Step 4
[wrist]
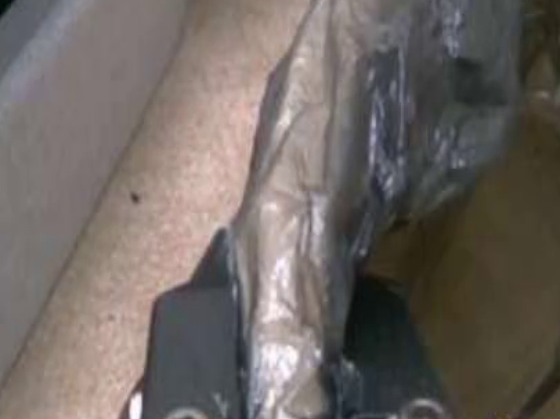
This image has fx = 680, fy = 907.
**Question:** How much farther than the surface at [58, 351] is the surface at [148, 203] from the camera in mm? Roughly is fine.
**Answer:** By about 108 mm.

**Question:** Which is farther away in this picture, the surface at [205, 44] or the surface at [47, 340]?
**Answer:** That's the surface at [205, 44].

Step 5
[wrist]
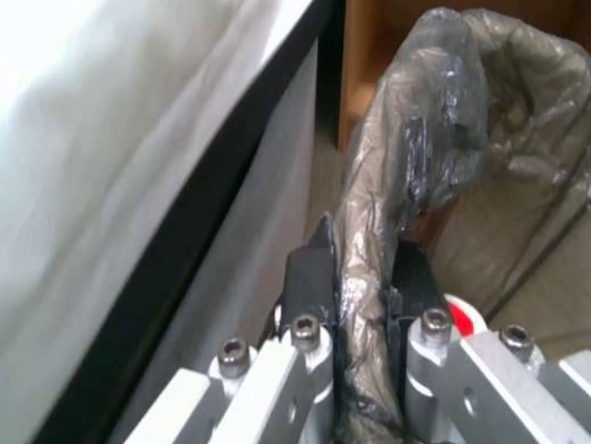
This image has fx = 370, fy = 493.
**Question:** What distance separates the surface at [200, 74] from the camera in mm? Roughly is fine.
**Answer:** It's about 168 mm away.

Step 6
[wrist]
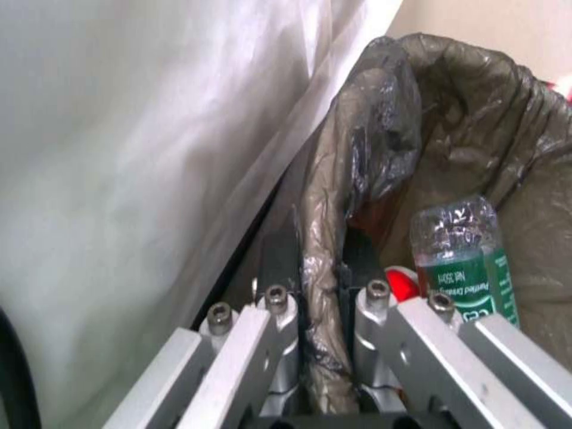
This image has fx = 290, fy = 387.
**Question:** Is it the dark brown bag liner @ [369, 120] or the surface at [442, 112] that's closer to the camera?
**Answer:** The dark brown bag liner @ [369, 120] is in front.

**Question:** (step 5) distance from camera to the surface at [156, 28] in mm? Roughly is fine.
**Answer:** The depth is 124 mm.

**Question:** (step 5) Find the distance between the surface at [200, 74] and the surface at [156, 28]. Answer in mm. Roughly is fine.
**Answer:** It comes to 44 mm.

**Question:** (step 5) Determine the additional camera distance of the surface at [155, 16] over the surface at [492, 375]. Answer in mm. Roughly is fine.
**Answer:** It's 48 mm farther away.

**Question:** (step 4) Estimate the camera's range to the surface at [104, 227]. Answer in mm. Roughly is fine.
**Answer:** Somewhere near 611 mm.

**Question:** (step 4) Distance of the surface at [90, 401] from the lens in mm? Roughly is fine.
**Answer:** Roughly 508 mm from the viewpoint.

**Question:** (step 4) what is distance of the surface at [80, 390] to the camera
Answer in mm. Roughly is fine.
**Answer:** About 511 mm.

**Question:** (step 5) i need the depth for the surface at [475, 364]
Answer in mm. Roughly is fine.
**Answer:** About 77 mm.

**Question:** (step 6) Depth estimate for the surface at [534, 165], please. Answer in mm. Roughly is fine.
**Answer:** I'd say 179 mm.

